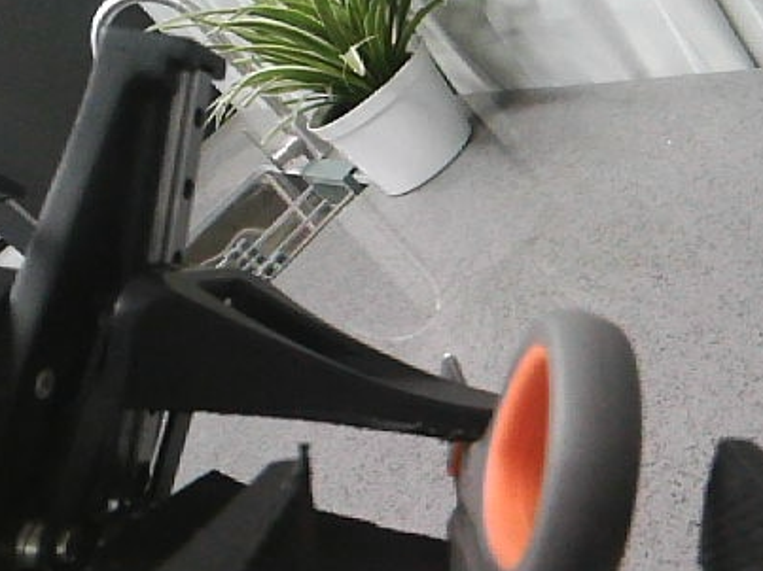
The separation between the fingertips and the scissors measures 0.8 centimetres.
